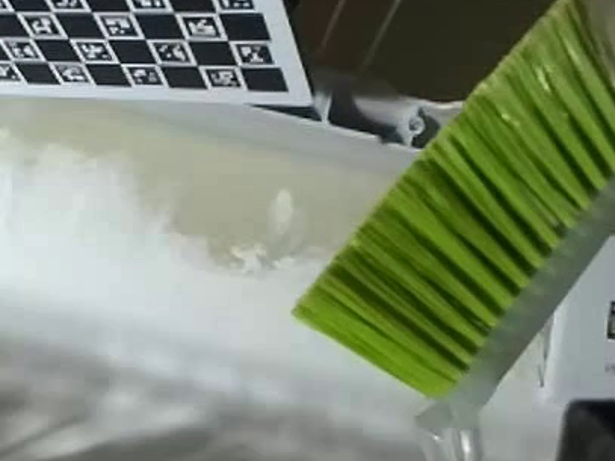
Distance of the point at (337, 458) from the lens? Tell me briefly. Looks like 65.4 cm.
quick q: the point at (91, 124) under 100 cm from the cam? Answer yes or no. Yes.
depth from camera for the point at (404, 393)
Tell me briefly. Approximately 67.3 cm.
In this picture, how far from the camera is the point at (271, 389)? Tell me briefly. It's about 66.3 cm away.
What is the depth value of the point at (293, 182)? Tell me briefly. About 70.9 cm from the camera.
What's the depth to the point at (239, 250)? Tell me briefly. That's 69.0 cm.
